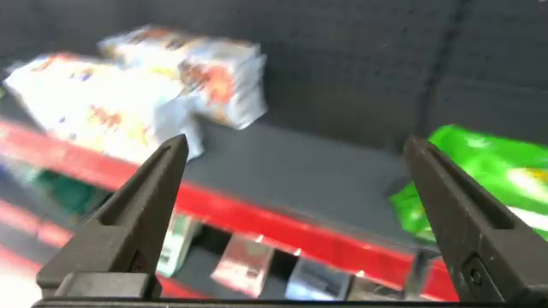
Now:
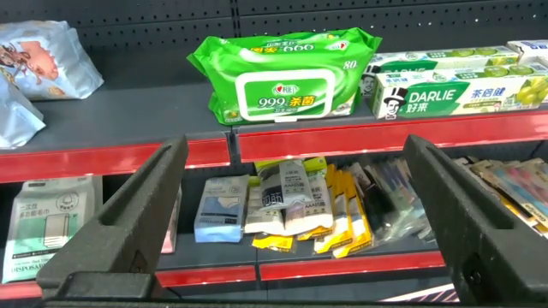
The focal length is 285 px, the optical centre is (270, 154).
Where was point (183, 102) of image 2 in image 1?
[353, 174]
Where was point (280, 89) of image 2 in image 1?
out of view
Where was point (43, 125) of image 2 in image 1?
[200, 151]
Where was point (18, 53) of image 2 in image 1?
[201, 74]
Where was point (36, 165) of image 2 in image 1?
[181, 198]
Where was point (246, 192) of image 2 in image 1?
hidden
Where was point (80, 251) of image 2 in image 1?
on the gripper
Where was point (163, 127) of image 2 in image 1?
[330, 207]
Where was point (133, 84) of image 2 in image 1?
[293, 125]
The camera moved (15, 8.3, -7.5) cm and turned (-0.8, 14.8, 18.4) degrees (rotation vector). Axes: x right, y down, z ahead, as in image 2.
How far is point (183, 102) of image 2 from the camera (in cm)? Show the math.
In image 1: (353, 174)
Lens distortion: small
Without the rotation = (353, 174) rotated by (0.8, -14.8, -18.4) degrees = (280, 155)
Shift in x = 280 - 183 = 97 px
Pixels from centre = 280 - 270 = 10 px
Depth = (focal length × move right - pixels from centre × move ahead) / shift = (285 × 15 - 10 × (-7.5)) / 97 = (4275 - (-75)) / 97 = 4350 / 97 = 44.8 cm
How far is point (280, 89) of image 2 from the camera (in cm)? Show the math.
In image 1: out of view, so can't triangulate
Depth by eye ≈ 33.4 cm
